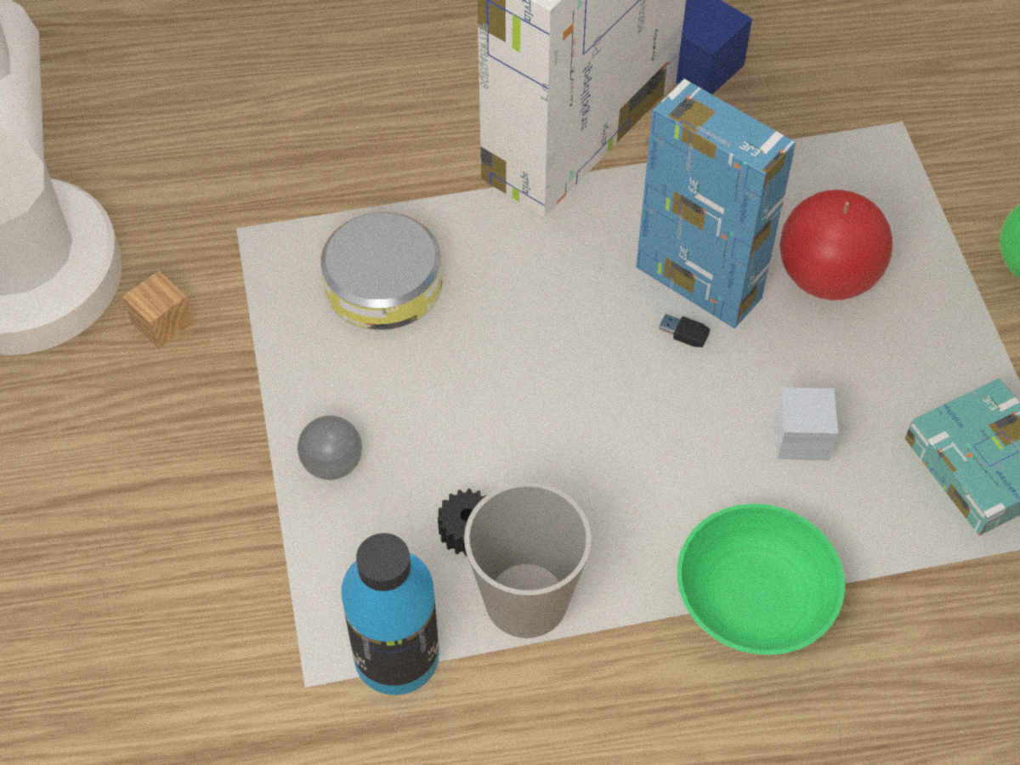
Can you measure the ball at (330, 447) to the USB stick at (685, 330) in mm?
Answer: I'd say 267 mm.
Would the can make it through a 190 mm-wide passage? True or false?
Answer: true
Teleop here, how wide is the ball at (330, 447) so I can set the jaws in mm?
Answer: That'd be about 41 mm.
